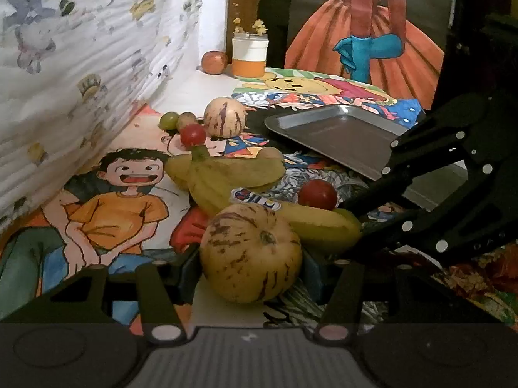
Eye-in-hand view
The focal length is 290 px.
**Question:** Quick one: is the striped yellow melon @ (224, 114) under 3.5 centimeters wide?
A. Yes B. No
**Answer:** B

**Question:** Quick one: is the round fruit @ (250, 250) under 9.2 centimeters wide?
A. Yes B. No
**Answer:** A

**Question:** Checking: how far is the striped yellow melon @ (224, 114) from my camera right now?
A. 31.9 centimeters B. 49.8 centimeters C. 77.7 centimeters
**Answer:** A

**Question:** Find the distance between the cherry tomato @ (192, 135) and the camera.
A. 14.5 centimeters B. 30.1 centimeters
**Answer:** B

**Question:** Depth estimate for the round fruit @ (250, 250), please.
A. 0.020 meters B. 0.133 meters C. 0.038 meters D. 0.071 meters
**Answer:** B

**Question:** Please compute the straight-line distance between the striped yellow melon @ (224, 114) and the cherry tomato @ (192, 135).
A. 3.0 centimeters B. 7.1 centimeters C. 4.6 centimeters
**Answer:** C

